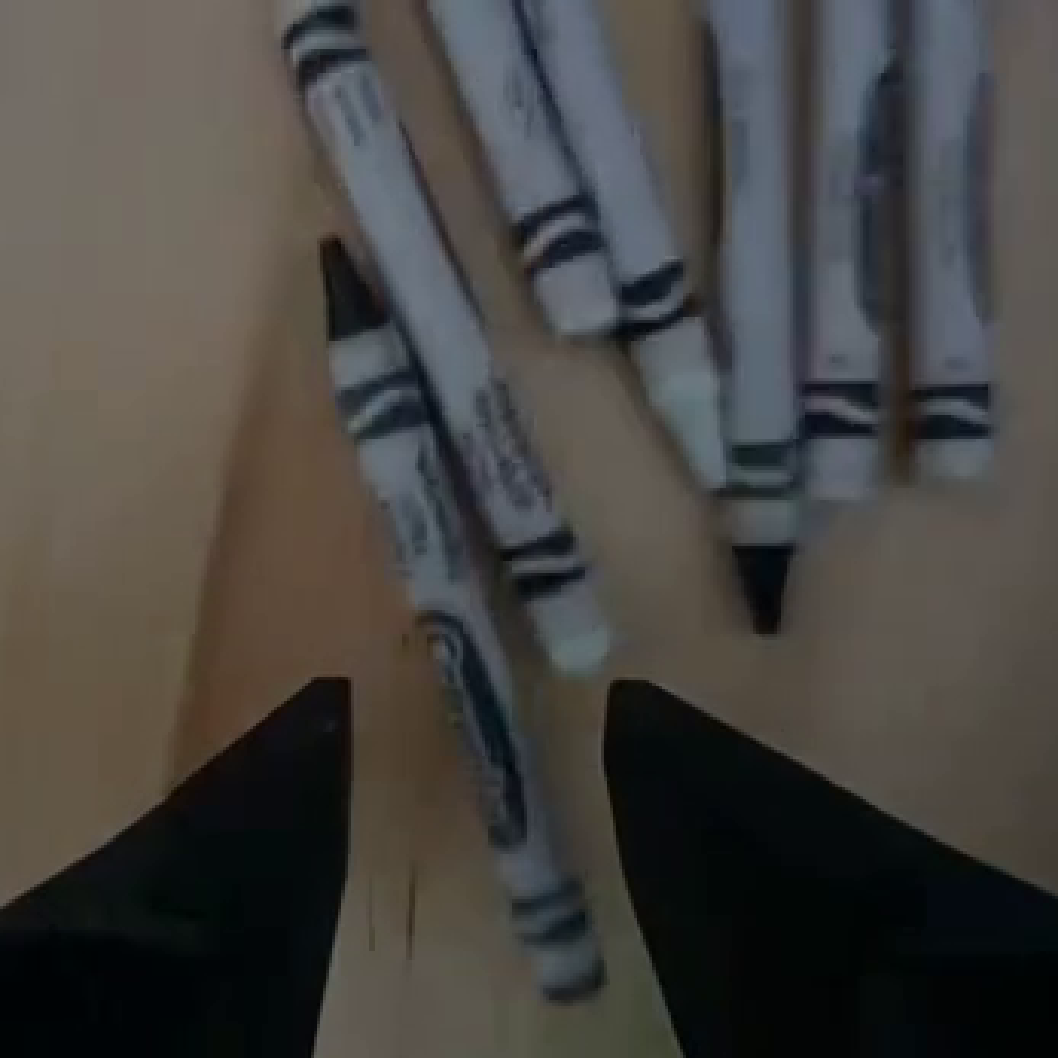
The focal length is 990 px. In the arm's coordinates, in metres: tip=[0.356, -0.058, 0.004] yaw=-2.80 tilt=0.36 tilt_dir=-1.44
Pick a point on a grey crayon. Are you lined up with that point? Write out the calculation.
Grey crayon: at (452, 623)
Going straight down, the gripper lands at: (483, 725)
Offset right in the picture ≈ -0.004 m
Offset up in the picture ≈ 0.011 m
Picture right, in the arm's axes = (cos(yaw), sin(yaw)) = (cos(-2.80), sin(-2.80)) = (-0.942, -0.335)
Picture up, in the arm's axes = (-sin(yaw), cos(yaw)) = (0.335, -0.942)
Move = offset right × picture right + offset up × picture up = -0.004 × (-0.942, -0.335) + 0.011 × (0.335, -0.942) = (0.007, -0.009) m
Goal = tip + move = (0.356, -0.058) + (0.007, -0.009) = (0.363, -0.067) m
Length of the move = √(0.007² + (-0.009)²) = 0.011 m
Lined up (within 0.02 m)? 0.011 < 0.02, so yes
